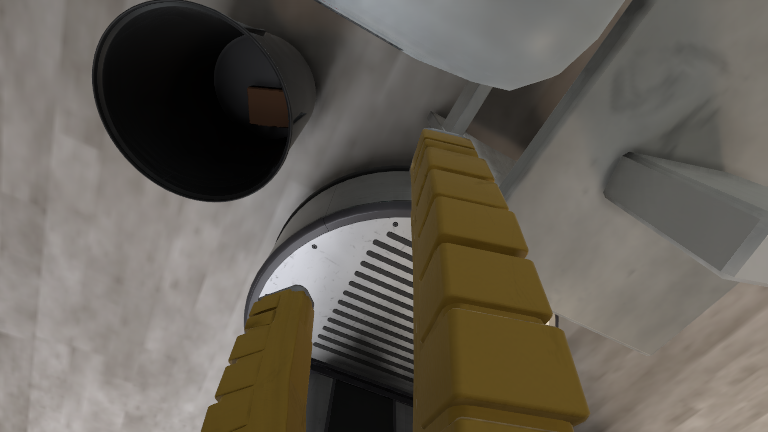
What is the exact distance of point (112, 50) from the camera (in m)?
0.407

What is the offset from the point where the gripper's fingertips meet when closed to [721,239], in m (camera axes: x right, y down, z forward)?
(0.131, -0.016, 0.001)

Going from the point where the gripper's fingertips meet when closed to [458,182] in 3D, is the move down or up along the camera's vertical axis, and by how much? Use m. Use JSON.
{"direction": "up", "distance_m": 0.033}

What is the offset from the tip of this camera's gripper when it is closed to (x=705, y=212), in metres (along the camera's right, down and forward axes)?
(0.132, -0.027, 0.009)

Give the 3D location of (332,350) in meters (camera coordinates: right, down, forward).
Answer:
(-0.094, 0.246, 0.627)

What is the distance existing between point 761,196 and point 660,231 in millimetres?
40

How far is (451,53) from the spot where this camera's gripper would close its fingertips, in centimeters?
10.3

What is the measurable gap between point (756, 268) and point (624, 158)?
3.40 inches

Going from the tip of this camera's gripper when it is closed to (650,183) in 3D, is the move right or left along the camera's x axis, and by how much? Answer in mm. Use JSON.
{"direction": "right", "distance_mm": 132}

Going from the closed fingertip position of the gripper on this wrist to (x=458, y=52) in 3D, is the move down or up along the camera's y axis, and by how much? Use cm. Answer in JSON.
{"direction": "up", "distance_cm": 9.9}

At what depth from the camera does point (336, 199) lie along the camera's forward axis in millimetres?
578

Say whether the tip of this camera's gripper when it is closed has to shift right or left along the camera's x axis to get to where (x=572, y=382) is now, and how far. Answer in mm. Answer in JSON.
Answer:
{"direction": "right", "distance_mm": 17}

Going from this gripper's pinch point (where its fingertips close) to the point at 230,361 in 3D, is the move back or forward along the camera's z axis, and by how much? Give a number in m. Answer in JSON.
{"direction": "back", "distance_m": 0.026}

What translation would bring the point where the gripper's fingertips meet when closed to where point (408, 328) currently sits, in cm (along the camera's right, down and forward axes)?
(3.6, 17.2, 46.2)

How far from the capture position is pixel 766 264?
132mm

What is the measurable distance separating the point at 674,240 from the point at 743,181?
0.233 ft

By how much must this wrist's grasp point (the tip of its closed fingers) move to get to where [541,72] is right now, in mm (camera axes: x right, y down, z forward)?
(64, -89, 15)

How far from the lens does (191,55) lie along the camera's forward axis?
1.827ft

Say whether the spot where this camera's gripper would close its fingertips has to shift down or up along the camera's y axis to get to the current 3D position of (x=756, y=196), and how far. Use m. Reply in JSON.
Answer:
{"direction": "up", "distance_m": 0.034}

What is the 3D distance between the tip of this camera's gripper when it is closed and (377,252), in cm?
39.7
